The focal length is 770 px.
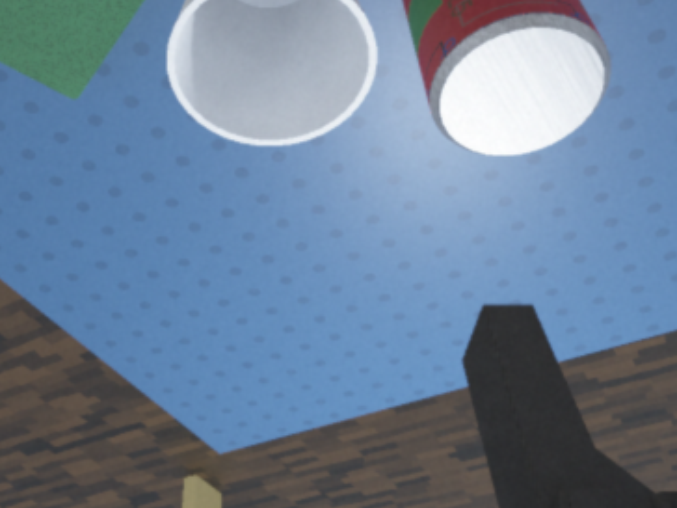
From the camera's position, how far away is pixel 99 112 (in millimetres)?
456

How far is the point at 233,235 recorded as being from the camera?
0.55 meters

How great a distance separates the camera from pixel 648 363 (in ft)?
7.43

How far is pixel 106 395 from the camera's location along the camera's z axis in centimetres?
225.0

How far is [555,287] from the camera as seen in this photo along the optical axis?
0.62m

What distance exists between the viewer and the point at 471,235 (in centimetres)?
56.5

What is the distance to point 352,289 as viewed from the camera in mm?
602
